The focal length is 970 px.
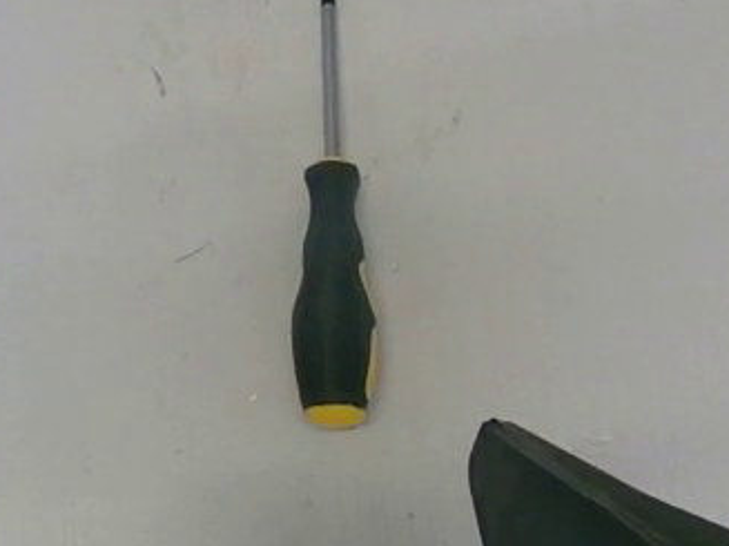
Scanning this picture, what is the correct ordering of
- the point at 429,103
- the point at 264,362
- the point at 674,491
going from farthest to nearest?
the point at 429,103 → the point at 264,362 → the point at 674,491

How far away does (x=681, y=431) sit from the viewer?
28.1 cm

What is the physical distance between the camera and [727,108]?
0.310m

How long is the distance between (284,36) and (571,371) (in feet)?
0.492

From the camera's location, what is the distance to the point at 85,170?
33.4cm

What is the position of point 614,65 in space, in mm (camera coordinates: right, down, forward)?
(75, -64, 320)

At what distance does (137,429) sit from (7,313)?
0.215 ft

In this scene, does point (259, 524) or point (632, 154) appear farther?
point (632, 154)

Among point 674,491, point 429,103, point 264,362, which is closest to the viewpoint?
point 674,491

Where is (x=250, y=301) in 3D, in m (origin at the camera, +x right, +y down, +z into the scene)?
(-0.038, 0.009, 0.310)

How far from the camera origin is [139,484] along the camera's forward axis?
0.295 metres

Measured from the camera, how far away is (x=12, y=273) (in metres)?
0.325

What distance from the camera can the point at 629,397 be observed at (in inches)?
11.23

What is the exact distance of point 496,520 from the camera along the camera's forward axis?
5.60 inches

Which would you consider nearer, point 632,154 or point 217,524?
point 217,524

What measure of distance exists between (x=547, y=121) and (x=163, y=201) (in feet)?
0.416

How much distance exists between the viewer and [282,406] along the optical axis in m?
0.297

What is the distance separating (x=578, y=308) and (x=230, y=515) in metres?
0.120

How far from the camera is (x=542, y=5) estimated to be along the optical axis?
13.02 inches

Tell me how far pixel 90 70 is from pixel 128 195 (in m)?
0.055

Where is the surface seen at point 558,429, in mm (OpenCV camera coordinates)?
(54, 45, 285)

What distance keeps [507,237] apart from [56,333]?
0.150 m

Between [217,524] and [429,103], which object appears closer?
[217,524]
